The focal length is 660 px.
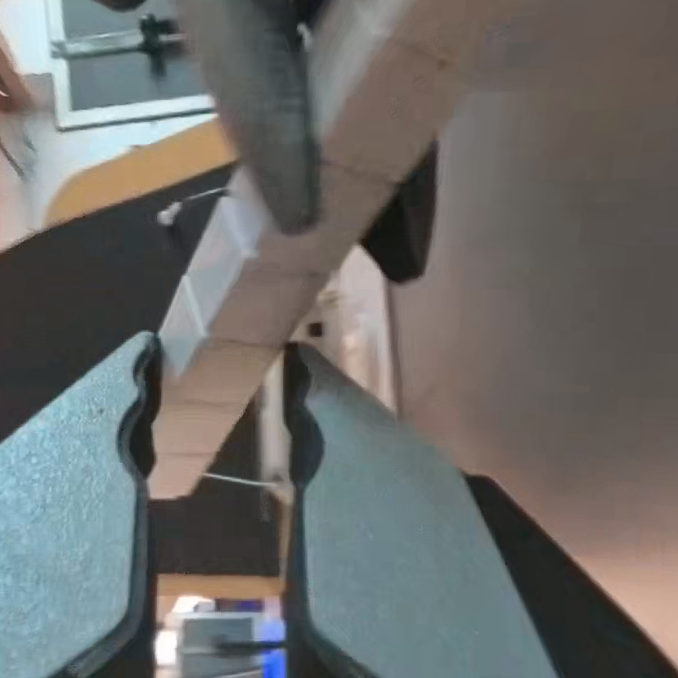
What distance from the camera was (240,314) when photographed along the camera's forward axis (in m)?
0.125

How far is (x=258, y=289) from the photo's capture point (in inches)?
4.82

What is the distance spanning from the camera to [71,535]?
7.7cm

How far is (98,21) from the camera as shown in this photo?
98.2 cm

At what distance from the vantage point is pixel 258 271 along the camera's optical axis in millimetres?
120

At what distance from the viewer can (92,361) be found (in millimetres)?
496

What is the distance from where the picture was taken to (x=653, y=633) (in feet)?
0.673

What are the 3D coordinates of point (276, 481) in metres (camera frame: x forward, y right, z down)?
(0.397, -0.041, 0.089)

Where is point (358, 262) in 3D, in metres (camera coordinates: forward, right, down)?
(0.571, 0.010, -0.060)

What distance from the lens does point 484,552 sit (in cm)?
8.4

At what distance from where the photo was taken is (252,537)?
413 millimetres

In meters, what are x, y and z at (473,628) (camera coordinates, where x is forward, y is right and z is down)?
(0.073, 0.014, 0.032)
